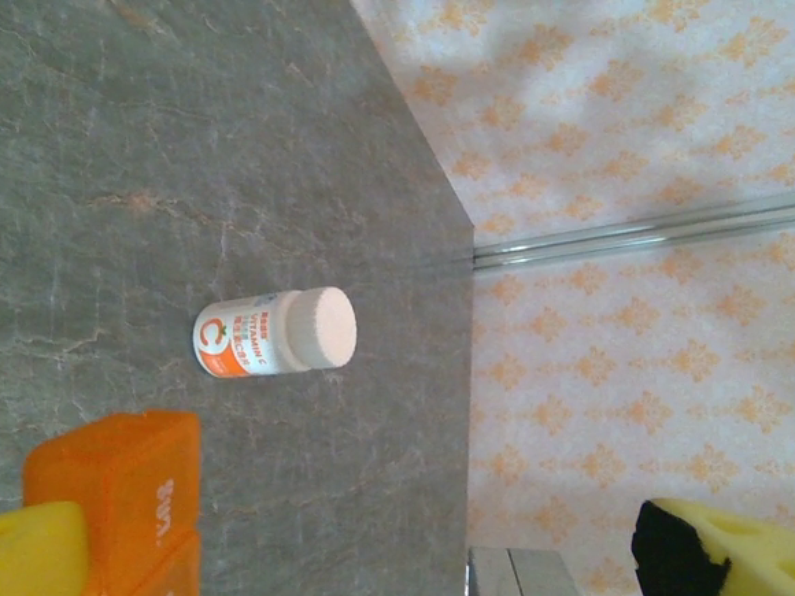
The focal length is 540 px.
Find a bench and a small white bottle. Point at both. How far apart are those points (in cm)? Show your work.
Bench: at (92, 136), depth ≈ 25.4 cm
Small white bottle: at (273, 333), depth ≈ 26.8 cm
Offset in the image plane ≈ 12.6 cm
Depth offset = 26.8 − 25.4 = 1.4 cm
Distance = √(offset in the image plane² + depth offset²) = √(12.6² + 1.4²) = 12.7 cm
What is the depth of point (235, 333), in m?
0.281
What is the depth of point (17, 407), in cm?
21.1
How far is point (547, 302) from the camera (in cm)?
83.5
